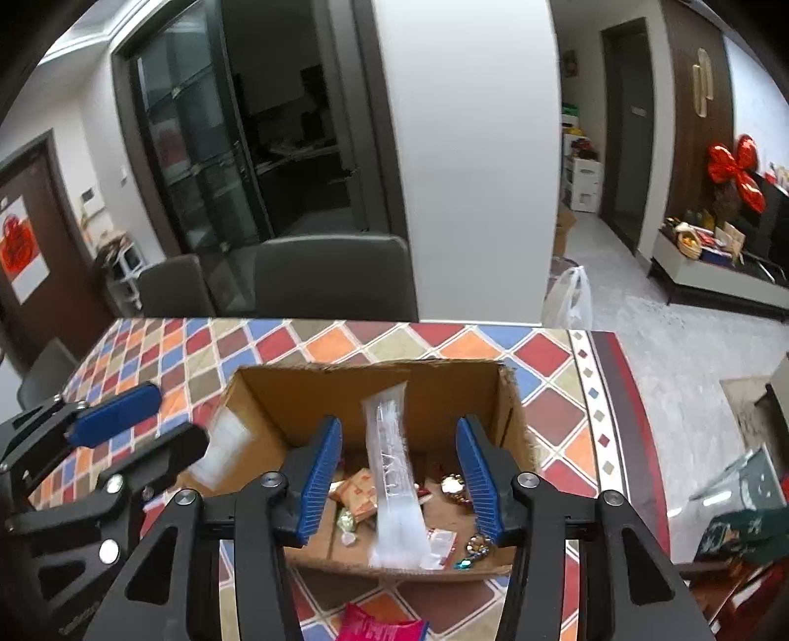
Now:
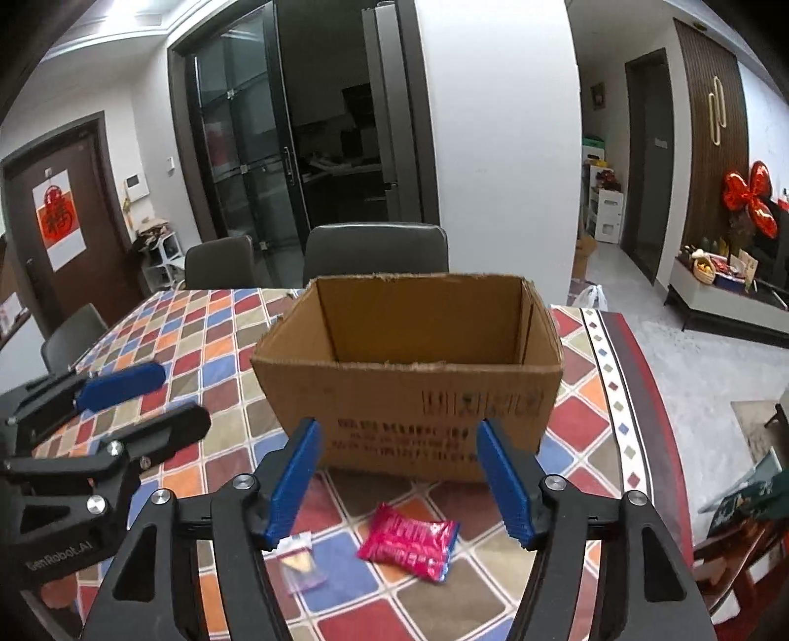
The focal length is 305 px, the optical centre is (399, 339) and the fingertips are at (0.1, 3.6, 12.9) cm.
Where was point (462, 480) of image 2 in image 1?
[430, 579]
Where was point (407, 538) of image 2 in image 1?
[376, 639]
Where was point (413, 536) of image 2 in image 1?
[383, 637]
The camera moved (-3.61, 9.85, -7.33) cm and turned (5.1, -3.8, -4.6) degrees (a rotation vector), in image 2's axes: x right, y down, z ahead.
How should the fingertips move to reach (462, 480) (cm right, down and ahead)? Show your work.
In image 1: (430, 579)
Lens distortion: too large to triangulate
Depth ≈ 25.7 cm
Right of the camera ≈ 5.8 cm
Down from the camera ≈ 13.0 cm
Offset = (right, down, depth) - fingertips = (5.8, 13.0, 25.7) - (0.1, 3.6, 12.9) = (5.7, 9.4, 12.8) cm
If I closed now, would that point be between the fingertips? no
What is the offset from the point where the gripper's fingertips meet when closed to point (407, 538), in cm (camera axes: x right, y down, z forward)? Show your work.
In image 1: (376, 639)
Lens distortion: too large to triangulate
Depth ≈ 21.0 cm
Right of the camera ≈ 0.6 cm
Down from the camera ≈ 16.2 cm
Offset = (right, down, depth) - fingertips = (0.6, 16.2, 21.0) - (0.1, 3.6, 12.9) = (0.5, 12.6, 8.1) cm
If I closed now, would that point be between the fingertips? no
